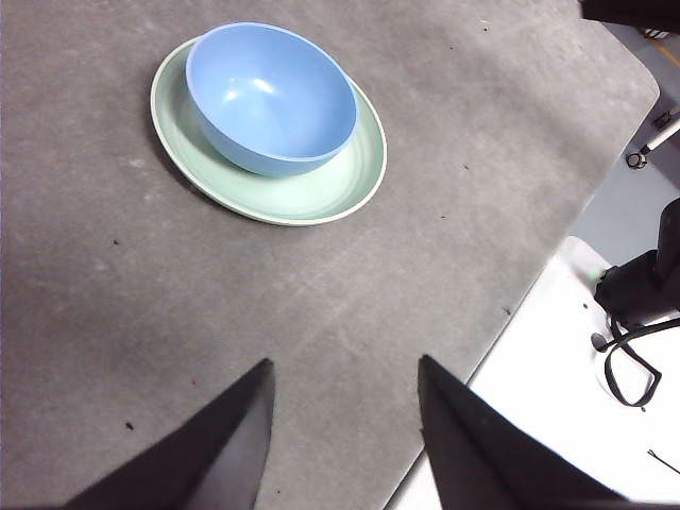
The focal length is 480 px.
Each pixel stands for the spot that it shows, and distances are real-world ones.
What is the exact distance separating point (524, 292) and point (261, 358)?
266mm

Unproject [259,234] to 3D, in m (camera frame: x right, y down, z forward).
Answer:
(-0.070, -0.017, 0.381)

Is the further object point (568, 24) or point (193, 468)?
point (568, 24)

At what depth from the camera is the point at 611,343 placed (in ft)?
1.530

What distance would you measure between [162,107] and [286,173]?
0.107 meters

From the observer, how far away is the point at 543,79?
0.663 metres

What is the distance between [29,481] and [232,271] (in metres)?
0.171

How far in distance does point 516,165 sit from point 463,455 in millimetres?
517

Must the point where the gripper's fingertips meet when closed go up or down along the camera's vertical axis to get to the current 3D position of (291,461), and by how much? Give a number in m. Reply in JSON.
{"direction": "down", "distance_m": 0.104}

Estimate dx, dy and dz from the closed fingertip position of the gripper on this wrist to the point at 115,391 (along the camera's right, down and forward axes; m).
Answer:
(-0.141, 0.052, 0.169)

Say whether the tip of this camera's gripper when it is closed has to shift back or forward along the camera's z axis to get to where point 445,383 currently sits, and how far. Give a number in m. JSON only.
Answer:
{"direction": "back", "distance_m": 0.019}

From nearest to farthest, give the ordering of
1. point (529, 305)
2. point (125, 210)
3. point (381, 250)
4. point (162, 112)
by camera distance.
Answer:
point (125, 210)
point (162, 112)
point (381, 250)
point (529, 305)

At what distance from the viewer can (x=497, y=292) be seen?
45.2cm

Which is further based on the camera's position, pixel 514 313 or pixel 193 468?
pixel 514 313

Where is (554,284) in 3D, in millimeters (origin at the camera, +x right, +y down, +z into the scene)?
(206, 29, 485)

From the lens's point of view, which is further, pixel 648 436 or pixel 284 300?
pixel 648 436

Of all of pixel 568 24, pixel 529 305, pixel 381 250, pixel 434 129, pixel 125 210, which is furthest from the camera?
pixel 568 24

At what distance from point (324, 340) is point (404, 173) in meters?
0.198

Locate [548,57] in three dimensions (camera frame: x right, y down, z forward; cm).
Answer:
(28.8, -28.4, 69.6)

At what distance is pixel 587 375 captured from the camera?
448 millimetres

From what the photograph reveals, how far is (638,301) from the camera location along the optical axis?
45.9 centimetres

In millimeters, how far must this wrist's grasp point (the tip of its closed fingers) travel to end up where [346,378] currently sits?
240

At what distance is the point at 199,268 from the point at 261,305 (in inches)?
2.05

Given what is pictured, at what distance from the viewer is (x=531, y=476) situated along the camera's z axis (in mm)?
71

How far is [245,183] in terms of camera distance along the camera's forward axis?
1.280 feet

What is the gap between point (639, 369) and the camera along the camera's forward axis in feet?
1.571

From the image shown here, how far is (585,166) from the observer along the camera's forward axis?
0.606 metres
